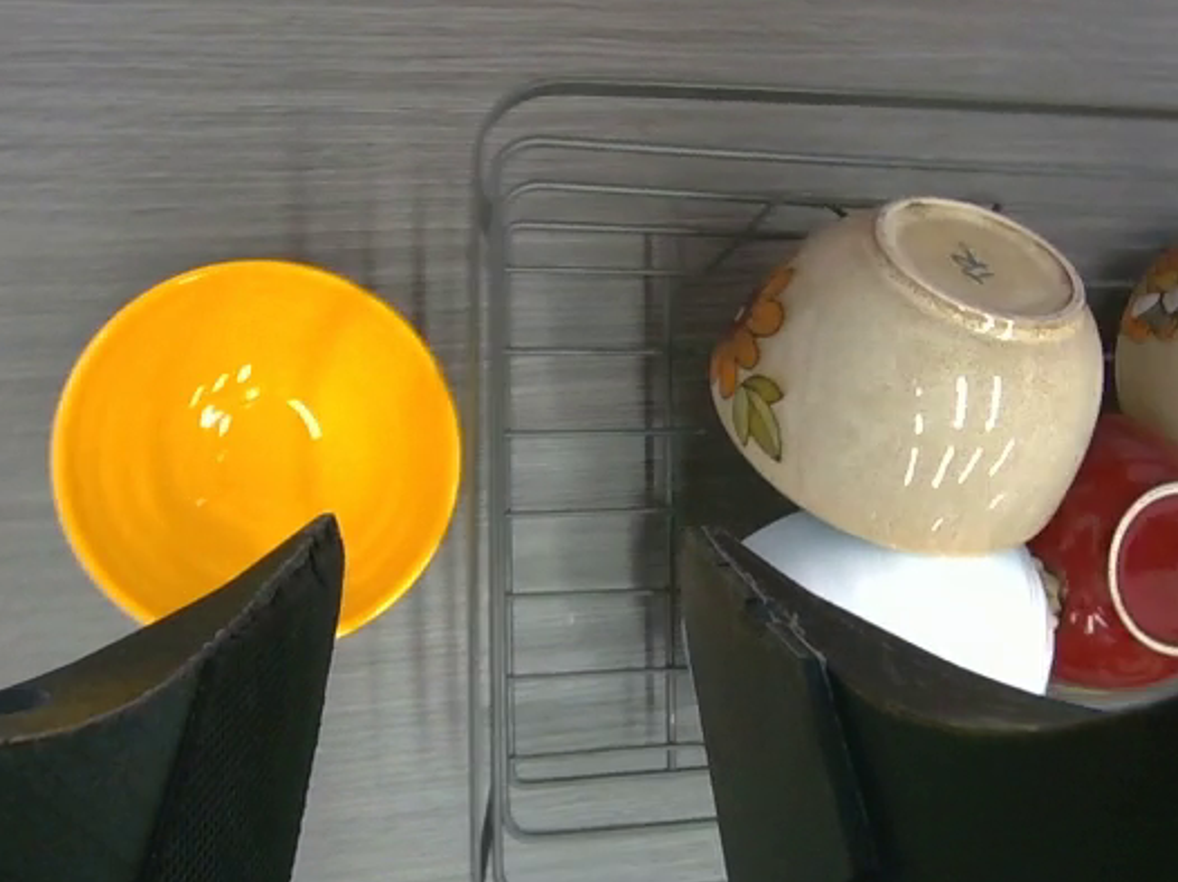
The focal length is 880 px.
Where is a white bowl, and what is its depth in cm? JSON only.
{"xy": [968, 607], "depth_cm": 25.4}
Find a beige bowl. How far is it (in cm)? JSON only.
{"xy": [908, 377], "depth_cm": 22.8}
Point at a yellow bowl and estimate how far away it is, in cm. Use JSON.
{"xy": [256, 395], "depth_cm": 31.2}
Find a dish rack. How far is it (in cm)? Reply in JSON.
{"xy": [634, 204], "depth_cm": 34.7}
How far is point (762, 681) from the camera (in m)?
0.10
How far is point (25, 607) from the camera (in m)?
0.31
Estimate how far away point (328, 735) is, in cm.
33.3
